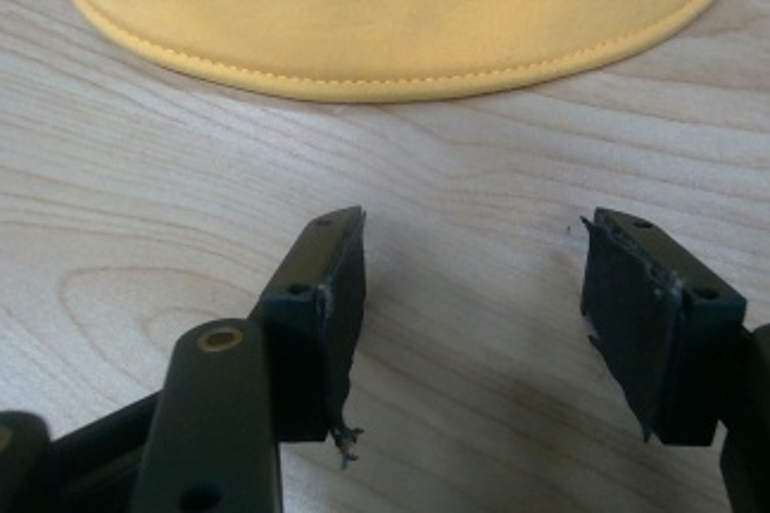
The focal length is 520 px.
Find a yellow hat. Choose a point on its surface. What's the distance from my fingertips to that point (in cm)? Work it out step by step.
Where the fingertips would meet: at (465, 257), depth ≈ 11.2 cm
Yellow hat: at (338, 20), depth ≈ 11.7 cm
Ahead = object depth − fingertip depth = 11.7 − 11.2 = 0.5 cm
Right of the fingertips ≈ -2.8 cm
Down from the fingertips ≈ -5.4 cm
Distance = √(ahead² + right² + down²) = √(0.5² + (-2.8)² + (-5.4)²) = 6.1 cm
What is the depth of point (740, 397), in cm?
6.6
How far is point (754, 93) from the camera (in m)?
0.126
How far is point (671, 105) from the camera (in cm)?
12.5
